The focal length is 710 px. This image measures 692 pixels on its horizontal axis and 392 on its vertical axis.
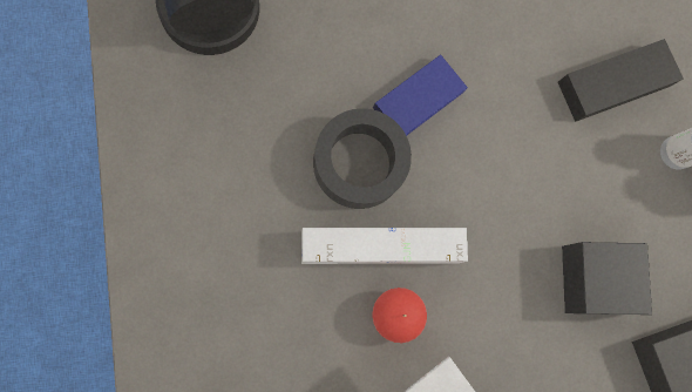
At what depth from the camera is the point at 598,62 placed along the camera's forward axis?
89.5 centimetres

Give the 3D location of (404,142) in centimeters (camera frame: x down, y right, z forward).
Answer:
(-6.4, 6.8, 84.2)

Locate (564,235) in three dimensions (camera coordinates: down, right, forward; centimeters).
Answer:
(4.8, 27.1, 89.3)

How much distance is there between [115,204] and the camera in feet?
2.782

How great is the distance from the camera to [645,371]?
0.869 meters

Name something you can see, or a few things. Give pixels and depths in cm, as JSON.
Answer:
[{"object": "block", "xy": [619, 80], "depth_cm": 89.4}]

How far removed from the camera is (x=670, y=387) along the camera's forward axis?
2.705 feet

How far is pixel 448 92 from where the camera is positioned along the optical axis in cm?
88.3

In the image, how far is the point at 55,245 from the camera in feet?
4.949

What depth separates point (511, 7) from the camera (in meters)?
0.933

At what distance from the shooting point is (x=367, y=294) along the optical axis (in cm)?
85.9
